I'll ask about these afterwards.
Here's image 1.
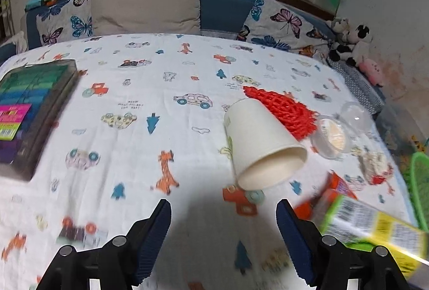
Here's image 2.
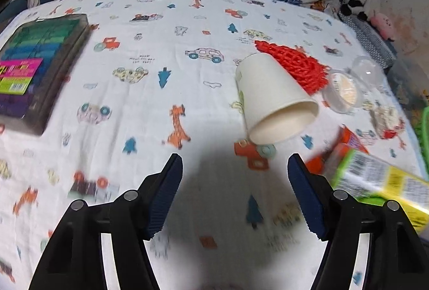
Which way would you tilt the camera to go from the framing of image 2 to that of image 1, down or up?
up

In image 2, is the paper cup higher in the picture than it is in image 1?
yes

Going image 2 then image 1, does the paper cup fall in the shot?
yes

